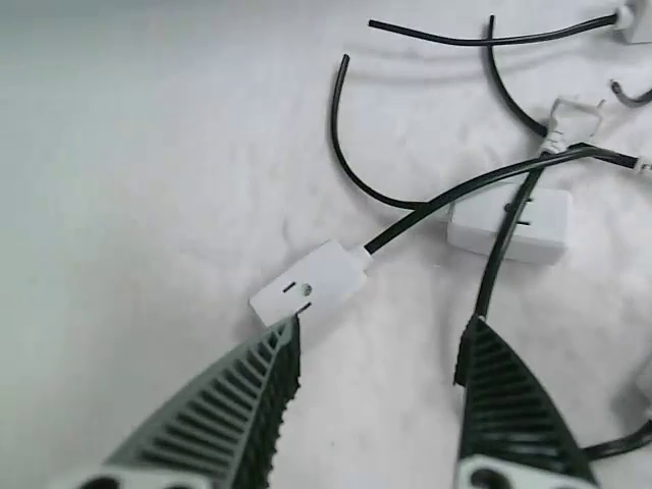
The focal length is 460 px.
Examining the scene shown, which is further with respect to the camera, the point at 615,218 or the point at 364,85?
the point at 364,85

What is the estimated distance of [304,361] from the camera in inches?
7.29

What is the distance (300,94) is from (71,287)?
14.1 centimetres

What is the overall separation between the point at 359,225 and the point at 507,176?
0.063 m

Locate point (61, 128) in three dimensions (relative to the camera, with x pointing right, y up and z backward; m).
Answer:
(-0.134, 0.058, -0.244)

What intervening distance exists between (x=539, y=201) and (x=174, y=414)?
151 millimetres

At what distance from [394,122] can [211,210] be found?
0.096m

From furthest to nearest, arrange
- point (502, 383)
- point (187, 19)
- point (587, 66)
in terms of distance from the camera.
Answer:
point (187, 19)
point (587, 66)
point (502, 383)

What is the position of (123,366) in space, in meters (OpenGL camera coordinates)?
(-0.081, -0.053, -0.195)

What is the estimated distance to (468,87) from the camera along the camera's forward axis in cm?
22.1

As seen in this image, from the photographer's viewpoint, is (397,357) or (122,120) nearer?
(397,357)

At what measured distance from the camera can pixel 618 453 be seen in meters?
0.156

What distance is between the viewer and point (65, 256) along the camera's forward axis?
218 mm

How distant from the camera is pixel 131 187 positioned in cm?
22.6

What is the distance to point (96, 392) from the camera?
0.193 metres

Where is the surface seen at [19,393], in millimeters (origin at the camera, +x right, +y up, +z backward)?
(-127, -66, -198)

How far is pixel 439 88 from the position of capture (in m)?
0.223

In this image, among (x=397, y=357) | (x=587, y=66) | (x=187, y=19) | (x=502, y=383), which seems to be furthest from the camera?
(x=187, y=19)

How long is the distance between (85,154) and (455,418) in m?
0.211

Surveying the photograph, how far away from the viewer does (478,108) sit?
216mm

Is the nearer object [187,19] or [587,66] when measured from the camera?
[587,66]

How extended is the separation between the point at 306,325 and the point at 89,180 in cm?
13.8

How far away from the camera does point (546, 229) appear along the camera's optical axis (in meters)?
0.173
